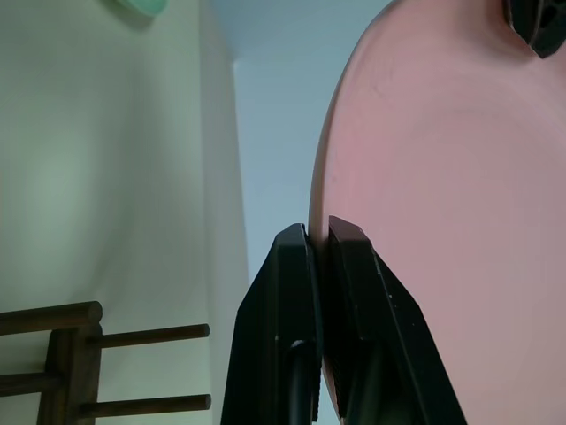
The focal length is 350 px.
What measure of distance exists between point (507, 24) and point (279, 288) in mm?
153

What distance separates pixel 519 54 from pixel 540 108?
31 millimetres

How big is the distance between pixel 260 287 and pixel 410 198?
0.08m

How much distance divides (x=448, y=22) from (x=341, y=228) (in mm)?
103

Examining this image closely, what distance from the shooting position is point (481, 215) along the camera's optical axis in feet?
0.47

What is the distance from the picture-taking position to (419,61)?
5.09 inches

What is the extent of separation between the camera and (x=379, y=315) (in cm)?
6.4

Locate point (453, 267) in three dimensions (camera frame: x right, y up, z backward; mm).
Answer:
(66, -21, -130)

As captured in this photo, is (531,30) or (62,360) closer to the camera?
(531,30)

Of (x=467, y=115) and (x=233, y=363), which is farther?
(x=467, y=115)

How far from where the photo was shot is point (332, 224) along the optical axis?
0.276 feet

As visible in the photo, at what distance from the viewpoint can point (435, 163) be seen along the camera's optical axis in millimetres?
137

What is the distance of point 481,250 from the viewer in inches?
5.49

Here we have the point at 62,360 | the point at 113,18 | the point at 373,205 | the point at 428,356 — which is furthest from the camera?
the point at 113,18

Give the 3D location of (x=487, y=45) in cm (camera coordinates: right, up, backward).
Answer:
(8.8, 7.0, -14.5)

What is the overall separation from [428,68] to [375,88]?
34 mm

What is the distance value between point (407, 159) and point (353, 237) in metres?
0.07

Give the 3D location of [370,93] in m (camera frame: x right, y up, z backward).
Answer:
(0.030, 0.039, -0.114)

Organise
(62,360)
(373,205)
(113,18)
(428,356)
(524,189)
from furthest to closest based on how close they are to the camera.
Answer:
1. (113,18)
2. (62,360)
3. (524,189)
4. (373,205)
5. (428,356)

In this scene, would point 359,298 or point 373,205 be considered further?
point 373,205

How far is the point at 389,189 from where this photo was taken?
0.12 metres

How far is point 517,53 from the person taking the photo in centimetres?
15.2

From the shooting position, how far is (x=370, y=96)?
0.378ft
